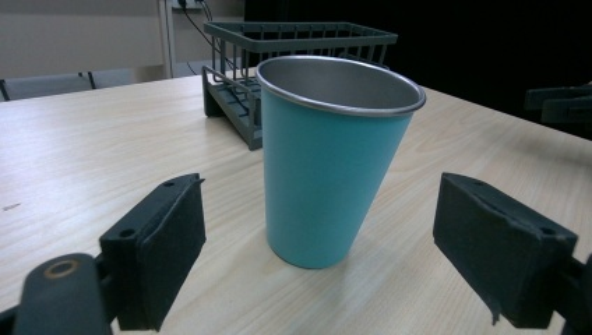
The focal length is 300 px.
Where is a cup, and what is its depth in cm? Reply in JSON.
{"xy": [335, 164], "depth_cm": 13.9}
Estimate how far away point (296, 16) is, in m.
1.315
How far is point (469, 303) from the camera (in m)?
0.182
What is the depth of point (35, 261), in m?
0.169
